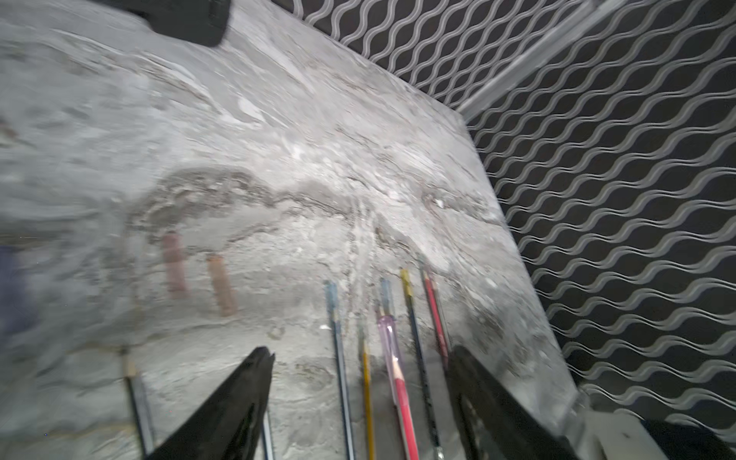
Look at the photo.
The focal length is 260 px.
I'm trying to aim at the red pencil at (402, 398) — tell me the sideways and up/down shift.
42 millimeters to the right, then 193 millimeters down
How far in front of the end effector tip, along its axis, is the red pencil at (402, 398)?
99 millimeters
